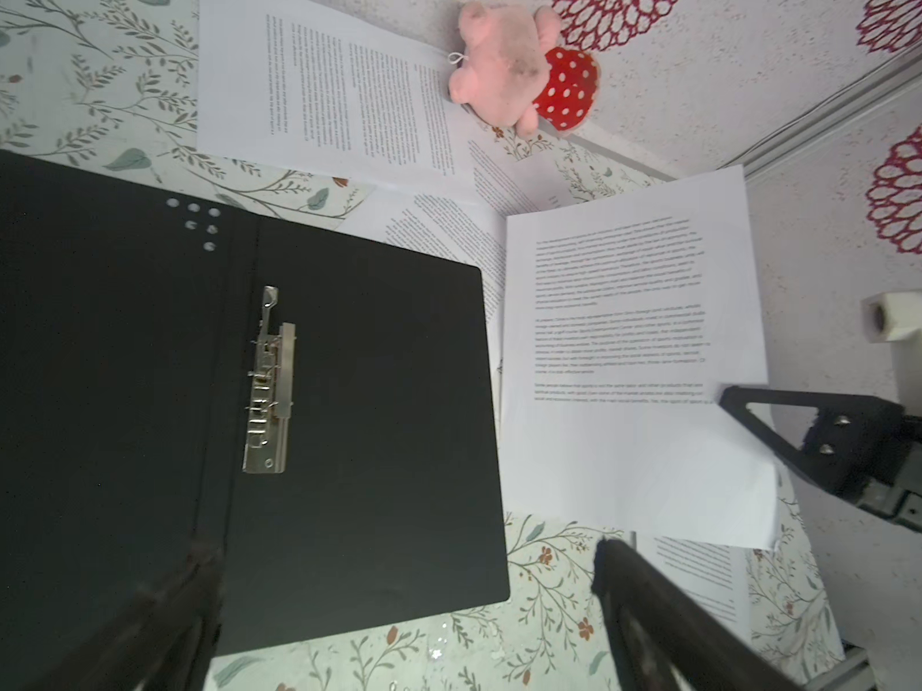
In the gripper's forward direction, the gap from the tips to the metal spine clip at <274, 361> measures 20.9 centimetres.
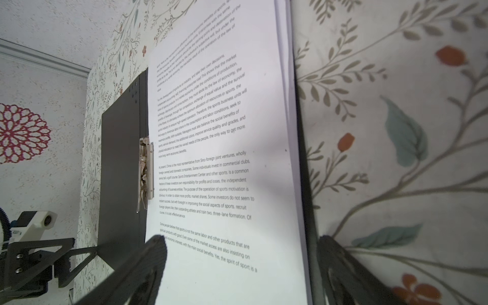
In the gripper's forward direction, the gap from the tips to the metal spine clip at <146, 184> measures 13.1 centimetres.
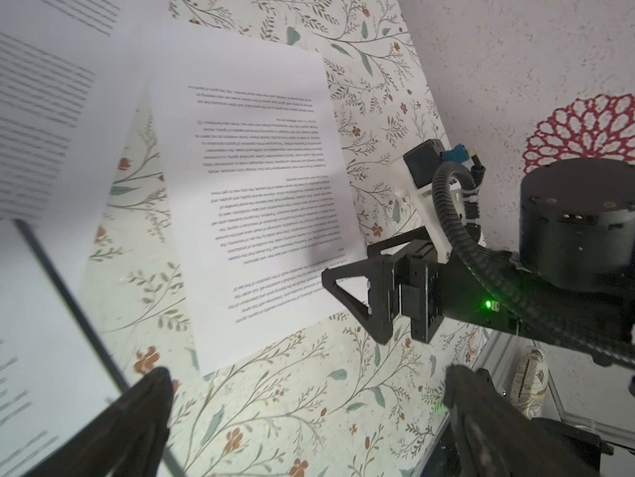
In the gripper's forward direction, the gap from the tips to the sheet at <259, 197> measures 20.5 centimetres.
